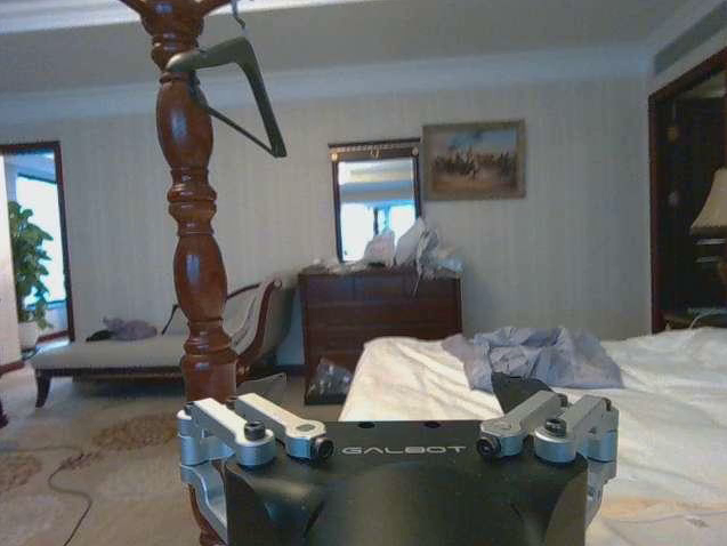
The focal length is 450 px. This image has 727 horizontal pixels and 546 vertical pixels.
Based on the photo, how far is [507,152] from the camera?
3624mm

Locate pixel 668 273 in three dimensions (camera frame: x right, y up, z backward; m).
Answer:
(2.340, -0.004, -3.412)

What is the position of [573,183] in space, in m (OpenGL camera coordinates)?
(1.689, 0.721, -3.601)

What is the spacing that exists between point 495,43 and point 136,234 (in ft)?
10.846

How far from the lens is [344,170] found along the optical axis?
3686 mm

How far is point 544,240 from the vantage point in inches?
143.14

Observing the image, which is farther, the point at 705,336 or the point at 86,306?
the point at 86,306

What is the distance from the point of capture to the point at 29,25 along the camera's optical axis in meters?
2.840

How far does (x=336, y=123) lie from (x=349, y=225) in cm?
84.9

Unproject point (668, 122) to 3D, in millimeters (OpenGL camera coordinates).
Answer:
(2324, 1146, -3402)

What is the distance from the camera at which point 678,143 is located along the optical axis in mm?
3378

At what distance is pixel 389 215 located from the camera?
144.92 inches

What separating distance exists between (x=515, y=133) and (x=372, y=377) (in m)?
2.955

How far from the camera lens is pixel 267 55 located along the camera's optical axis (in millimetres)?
3370

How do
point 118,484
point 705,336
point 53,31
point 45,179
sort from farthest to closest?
point 45,179 > point 53,31 > point 118,484 > point 705,336

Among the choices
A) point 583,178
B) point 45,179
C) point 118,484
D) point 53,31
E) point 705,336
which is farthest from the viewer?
point 45,179

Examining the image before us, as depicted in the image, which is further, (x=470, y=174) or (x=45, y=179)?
(x=45, y=179)

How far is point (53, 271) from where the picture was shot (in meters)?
5.075

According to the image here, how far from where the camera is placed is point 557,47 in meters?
3.483

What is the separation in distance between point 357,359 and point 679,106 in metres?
3.073

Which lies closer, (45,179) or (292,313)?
(292,313)

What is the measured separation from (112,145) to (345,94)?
2.053 metres

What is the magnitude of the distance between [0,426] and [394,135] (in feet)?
11.207
